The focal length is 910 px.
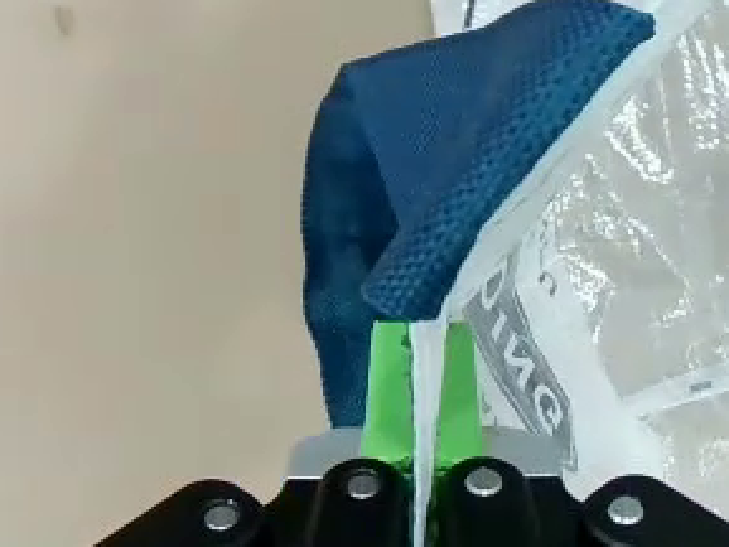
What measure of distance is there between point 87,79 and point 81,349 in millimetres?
118

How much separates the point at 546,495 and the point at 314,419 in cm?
29.6

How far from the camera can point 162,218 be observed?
38.2cm

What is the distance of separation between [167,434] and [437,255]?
30.8cm

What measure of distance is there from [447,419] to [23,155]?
0.31m

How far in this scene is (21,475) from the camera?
0.41 m

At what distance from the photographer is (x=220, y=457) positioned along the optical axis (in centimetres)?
40.8

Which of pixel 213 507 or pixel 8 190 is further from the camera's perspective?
pixel 8 190

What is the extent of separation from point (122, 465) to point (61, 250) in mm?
102

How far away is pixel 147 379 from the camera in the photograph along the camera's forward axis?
0.40 m

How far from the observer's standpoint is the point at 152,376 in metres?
0.40

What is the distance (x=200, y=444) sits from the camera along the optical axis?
40.6 cm

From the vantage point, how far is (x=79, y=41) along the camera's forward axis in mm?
364

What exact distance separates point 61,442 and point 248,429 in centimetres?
8.9

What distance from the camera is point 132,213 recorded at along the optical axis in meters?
0.38

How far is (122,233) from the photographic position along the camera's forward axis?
1.257 ft

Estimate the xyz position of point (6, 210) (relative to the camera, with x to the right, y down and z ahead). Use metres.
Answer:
(-0.158, -0.025, 0.380)

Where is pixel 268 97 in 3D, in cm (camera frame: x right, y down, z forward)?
(-4.0, -7.2, 37.1)

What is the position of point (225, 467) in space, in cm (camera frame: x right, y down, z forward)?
(-6.4, 8.9, 40.9)
